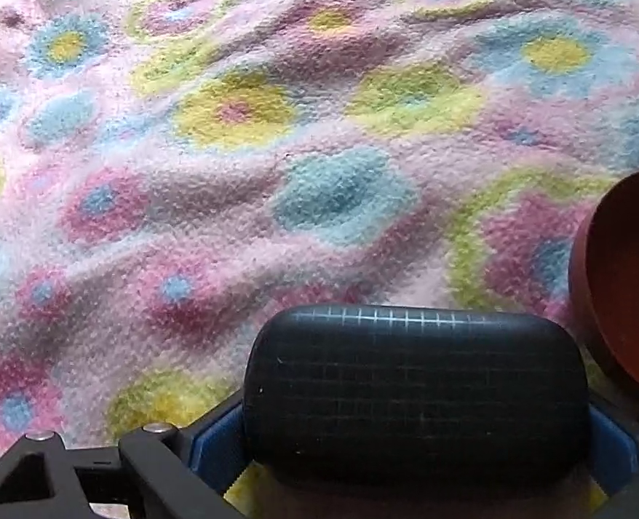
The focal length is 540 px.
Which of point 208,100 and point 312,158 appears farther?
point 208,100

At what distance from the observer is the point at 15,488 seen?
0.278 ft

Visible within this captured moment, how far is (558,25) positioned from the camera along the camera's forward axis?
215 mm

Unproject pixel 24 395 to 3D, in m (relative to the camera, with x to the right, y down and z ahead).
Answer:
(-0.106, 0.046, 0.167)

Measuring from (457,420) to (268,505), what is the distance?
0.202 ft

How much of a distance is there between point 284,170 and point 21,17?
0.957 feet

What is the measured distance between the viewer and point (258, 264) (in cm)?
17.7

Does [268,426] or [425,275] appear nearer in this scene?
[268,426]

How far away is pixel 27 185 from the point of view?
0.234 meters

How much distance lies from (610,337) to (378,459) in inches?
2.85

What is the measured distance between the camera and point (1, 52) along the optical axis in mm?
316

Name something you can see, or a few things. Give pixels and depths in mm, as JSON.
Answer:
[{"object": "black case", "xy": [415, 386], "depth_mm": 117}]

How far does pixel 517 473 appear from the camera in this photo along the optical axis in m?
0.109

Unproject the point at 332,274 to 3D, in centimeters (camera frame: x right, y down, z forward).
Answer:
(0.4, 0.5, 17.1)

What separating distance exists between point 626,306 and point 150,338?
0.147 m

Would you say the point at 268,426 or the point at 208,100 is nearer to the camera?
the point at 268,426

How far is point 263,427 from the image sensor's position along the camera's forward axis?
12.0 cm

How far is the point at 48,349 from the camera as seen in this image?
17.4 cm
